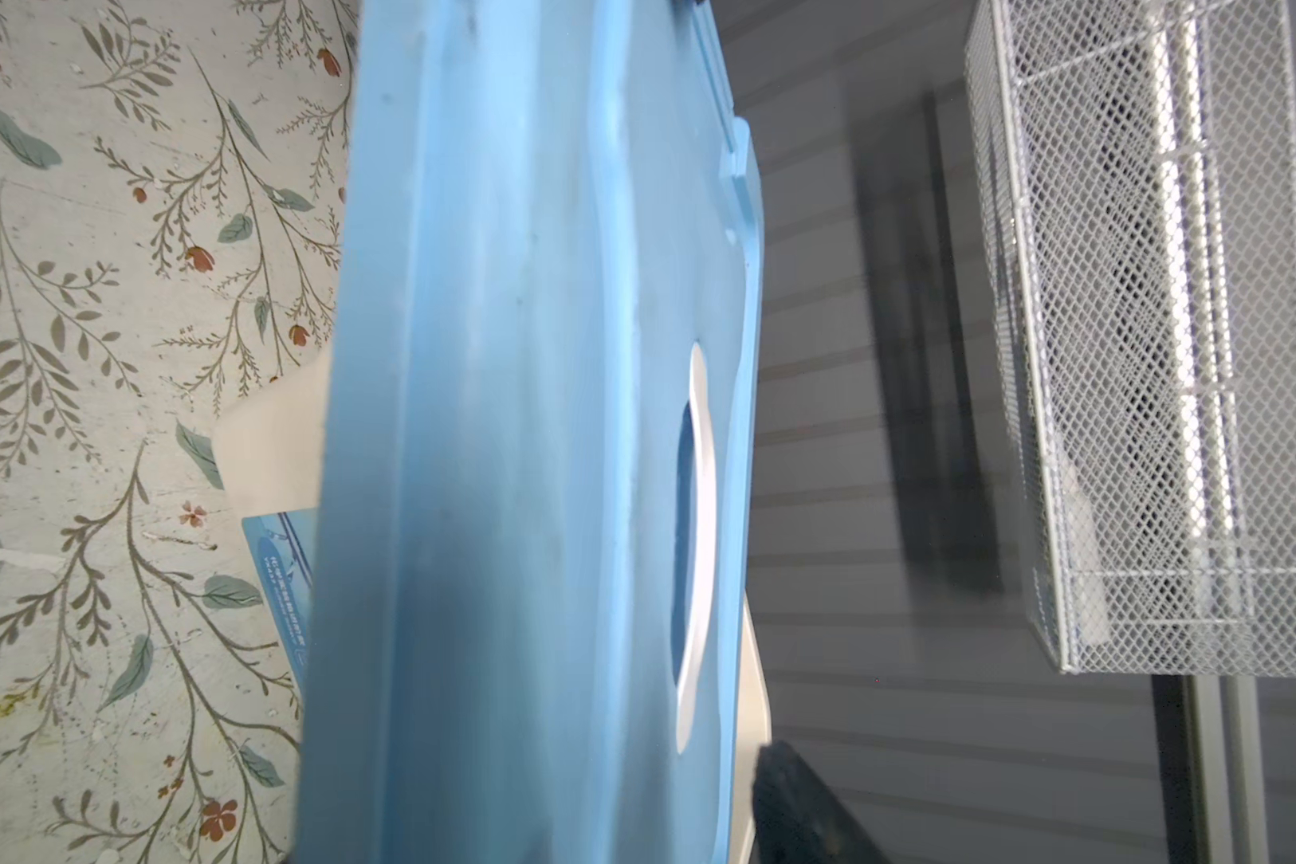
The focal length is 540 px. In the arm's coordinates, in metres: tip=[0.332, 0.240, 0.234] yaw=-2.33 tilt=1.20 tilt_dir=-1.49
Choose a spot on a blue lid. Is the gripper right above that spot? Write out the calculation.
Blue lid: pixel (520, 207)
Spot straight below the gripper: (66, 707)
Offset right in the image ≈ -0.052 m (as if seen from straight overhead; perspective puts the point's pixel right of the landing spot)
Offset up in the image ≈ 0.064 m
Image right, in the arm's axes = (cos(yaw), sin(yaw)) = (cos(-2.33), sin(-2.33)) = (-0.688, -0.725)
Image up, in the arm's axes = (-sin(yaw), cos(yaw)) = (0.725, -0.688)
Move = offset right × image right + offset up × image up = -0.052 × (-0.688, -0.725) + 0.064 × (0.725, -0.688) = (0.082, -0.006) m
Target = tip + move = (0.332, 0.240) + (0.082, -0.006) = (0.414, 0.234) m
Distance to move = √(0.082² + (-0.006)²) = 0.082 m
Lined up (within 0.02 m)? 0.082 ≥ 0.02, so no
